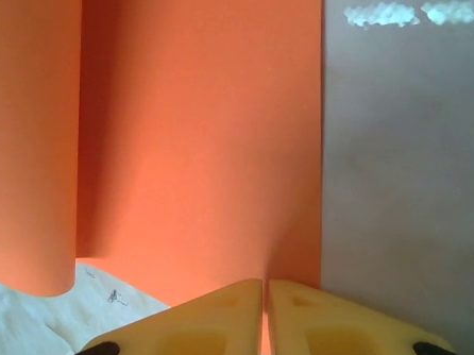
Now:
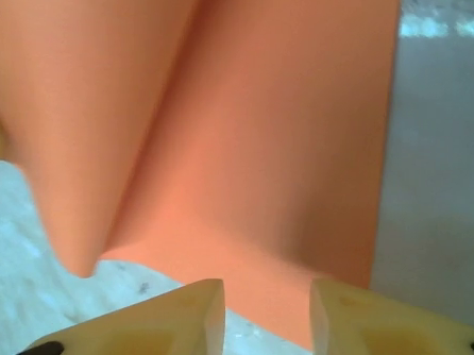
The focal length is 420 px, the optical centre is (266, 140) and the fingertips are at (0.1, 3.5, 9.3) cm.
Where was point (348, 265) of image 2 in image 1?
[302, 265]
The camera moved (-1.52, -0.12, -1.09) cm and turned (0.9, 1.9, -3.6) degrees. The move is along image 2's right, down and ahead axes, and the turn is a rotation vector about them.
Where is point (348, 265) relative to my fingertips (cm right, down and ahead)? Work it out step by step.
In image 1: (302, 265)
Lens distortion: small
Without the rotation = (302, 265) rotated by (-0.9, -1.9, 3.6) degrees = (280, 274)
Parallax in x = 280 - 348 = -68 px
Pixels from centre = 280 - 266 = 14 px
Depth = (focal length * move right - pixels from centre * move ahead) / parallax = (420 * (-1.52) - 14 * (-1.09)) / (-68) = (-638.4 - (-15.26)) / (-68) = -623.14 / (-68) = 9.2 cm
Right of the camera = (x - centre x) * depth / focal length = (348 - 266) * 9.2 / 420 = 1.8 cm
Down from the camera = (y - centre y) * depth / focal length = (265 - 140) * 9.2 / 420 = 2.7 cm
From the fingertips = (right, down, depth) - fingertips = (1.8, 2.7, 9.2) - (0.1, 3.5, 9.3) = (1.7, -0.8, -0.1) cm
Between the fingers? yes
